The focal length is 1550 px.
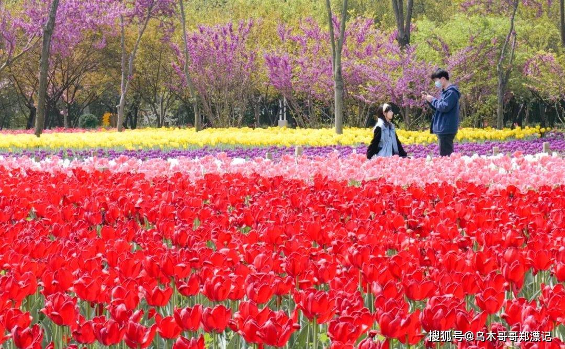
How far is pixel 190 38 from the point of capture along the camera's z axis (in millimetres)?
65187

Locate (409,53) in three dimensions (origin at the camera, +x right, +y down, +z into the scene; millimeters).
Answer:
(4061, -3869, 49625)

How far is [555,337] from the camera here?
215 inches

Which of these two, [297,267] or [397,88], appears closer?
[297,267]

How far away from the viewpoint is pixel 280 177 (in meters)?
16.4

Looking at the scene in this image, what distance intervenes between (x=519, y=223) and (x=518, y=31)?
207 feet

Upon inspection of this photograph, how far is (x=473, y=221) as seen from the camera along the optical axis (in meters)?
9.79

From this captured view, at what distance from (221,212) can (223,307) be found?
7.16m

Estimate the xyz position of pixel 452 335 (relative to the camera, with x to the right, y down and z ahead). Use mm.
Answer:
(592, 560, 5402)

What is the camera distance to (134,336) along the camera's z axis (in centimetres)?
535

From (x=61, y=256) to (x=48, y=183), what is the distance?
26.6 ft

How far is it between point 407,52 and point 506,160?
30787 millimetres

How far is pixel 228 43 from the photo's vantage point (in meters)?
64.6

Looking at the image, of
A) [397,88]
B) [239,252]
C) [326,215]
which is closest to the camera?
[239,252]

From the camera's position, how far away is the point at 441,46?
54875mm

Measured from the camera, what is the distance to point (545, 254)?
730cm

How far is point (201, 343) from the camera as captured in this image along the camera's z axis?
505 cm

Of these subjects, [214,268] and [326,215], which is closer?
[214,268]

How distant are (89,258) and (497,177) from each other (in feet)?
31.0

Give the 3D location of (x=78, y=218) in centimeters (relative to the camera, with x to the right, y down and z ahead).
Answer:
(-155, 33, 1180)

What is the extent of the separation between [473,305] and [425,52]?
4993 centimetres

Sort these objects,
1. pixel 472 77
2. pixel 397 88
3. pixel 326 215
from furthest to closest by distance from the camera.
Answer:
pixel 472 77 > pixel 397 88 > pixel 326 215

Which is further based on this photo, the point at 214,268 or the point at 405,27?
the point at 405,27
